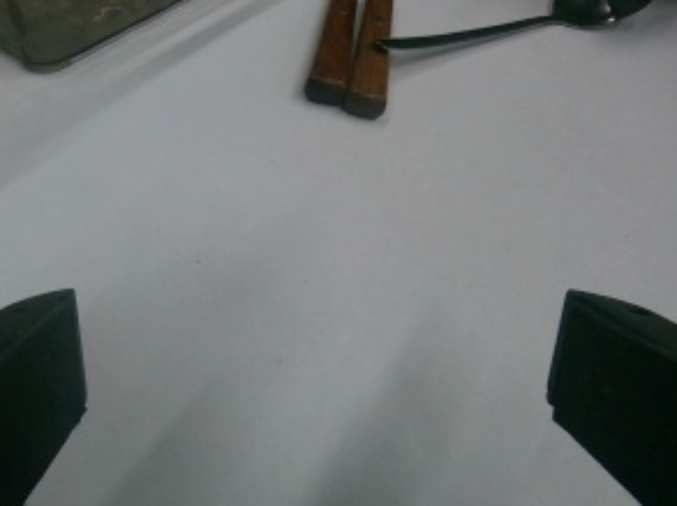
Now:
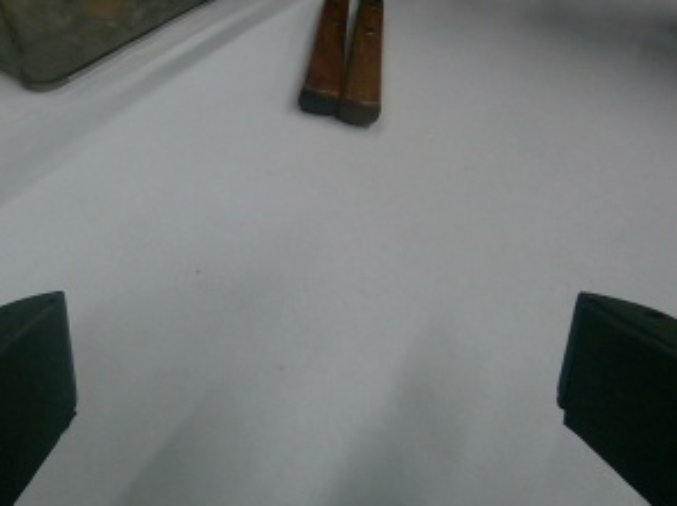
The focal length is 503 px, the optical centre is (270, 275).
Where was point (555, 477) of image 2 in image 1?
[547, 476]
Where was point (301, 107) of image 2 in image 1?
[307, 96]
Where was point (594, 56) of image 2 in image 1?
[604, 53]
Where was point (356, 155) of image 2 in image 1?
[361, 148]
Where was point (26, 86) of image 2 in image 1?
[27, 67]
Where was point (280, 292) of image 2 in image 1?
[280, 284]
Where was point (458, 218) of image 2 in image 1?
[461, 214]
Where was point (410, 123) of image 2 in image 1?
[415, 116]
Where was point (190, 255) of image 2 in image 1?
[191, 244]
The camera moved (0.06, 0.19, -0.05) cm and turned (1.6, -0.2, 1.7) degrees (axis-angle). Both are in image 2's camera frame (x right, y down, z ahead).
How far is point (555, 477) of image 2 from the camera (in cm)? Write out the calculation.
Match in image 1: (547, 476)
Lens distortion: small
Without the rotation = (547, 476) rotated by (-1.6, 0.2, -1.7) degrees = (559, 484)
Parallax in y = 484 - 477 = 7 px, too small to triangulate
Depth ≈ 12.8 cm
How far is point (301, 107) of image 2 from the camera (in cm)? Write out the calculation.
Match in image 1: (307, 96)
Lens distortion: small
Without the rotation = (307, 96) rotated by (-1.6, 0.2, -1.7) degrees = (303, 111)
Parallax in y = 111 - 107 = 4 px, too small to triangulate
Depth ≈ 20.6 cm
